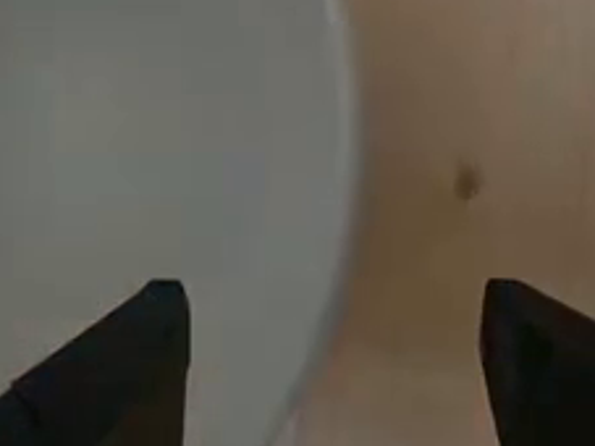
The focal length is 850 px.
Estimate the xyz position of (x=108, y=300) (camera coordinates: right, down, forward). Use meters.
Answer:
(-0.046, 0.019, 0.208)

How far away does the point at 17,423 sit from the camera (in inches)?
2.64

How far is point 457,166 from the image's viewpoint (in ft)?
0.592

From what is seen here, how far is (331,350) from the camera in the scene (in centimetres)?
19.3

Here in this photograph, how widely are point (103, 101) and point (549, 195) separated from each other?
0.107 meters

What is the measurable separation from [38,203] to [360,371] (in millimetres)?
91

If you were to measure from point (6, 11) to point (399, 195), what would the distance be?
11.0 centimetres

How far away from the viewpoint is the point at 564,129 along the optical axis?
173 millimetres

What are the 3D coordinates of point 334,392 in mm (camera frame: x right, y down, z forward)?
(8, 38, 193)

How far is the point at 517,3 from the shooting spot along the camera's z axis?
17.4cm

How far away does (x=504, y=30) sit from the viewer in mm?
175

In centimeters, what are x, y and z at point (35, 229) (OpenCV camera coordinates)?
(-6.7, 0.1, 21.4)

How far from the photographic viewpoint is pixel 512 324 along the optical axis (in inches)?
3.84

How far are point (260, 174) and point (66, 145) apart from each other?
0.177ft

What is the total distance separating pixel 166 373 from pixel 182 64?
125mm

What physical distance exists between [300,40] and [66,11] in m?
0.063

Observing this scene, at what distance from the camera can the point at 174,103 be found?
0.653 feet

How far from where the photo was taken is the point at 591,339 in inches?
3.45
